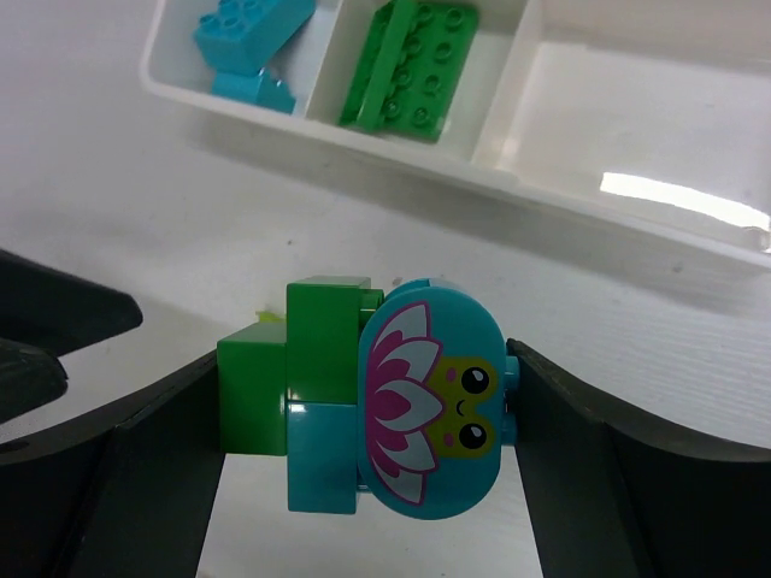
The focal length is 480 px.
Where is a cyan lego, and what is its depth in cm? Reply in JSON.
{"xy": [260, 89], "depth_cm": 24.4}
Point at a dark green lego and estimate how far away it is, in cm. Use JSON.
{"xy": [418, 41], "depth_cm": 22.8}
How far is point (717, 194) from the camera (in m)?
0.20
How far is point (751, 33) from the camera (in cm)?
18.1
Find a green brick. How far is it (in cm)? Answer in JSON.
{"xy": [249, 355], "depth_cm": 12.6}
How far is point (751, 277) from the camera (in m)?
0.19
